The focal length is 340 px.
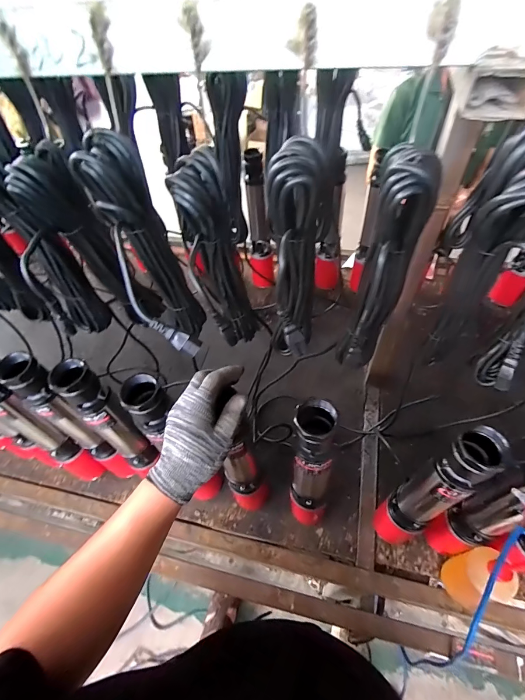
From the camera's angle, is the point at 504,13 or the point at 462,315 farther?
the point at 462,315

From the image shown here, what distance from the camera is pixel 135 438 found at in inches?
25.93

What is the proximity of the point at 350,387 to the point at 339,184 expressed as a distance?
1.789 feet

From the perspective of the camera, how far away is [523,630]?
0.621m

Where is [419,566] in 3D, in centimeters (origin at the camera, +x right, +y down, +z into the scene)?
(31.7, 43.6, 67.7)

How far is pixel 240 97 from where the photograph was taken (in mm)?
620

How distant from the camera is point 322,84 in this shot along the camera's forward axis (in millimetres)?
563

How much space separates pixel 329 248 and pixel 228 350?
0.442 metres

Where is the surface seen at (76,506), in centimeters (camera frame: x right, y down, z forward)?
(-44.6, 37.5, 80.4)

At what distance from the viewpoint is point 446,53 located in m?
0.293

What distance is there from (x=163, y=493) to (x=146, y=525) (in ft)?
0.156

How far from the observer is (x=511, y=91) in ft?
1.033

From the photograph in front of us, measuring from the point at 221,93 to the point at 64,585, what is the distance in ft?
2.540

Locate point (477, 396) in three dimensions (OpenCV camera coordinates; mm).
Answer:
(493, 106, 770)

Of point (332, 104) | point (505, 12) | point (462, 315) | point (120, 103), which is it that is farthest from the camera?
point (120, 103)

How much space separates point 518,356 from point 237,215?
2.038ft

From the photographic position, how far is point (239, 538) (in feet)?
2.373

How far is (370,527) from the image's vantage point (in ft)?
2.374

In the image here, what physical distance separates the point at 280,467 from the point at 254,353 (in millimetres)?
403

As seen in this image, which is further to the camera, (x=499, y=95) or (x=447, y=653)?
(x=447, y=653)

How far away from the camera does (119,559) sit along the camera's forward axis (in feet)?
1.251

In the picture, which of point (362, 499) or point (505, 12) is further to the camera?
point (362, 499)

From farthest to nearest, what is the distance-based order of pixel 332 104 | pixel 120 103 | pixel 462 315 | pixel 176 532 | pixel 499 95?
1. pixel 176 532
2. pixel 120 103
3. pixel 332 104
4. pixel 462 315
5. pixel 499 95
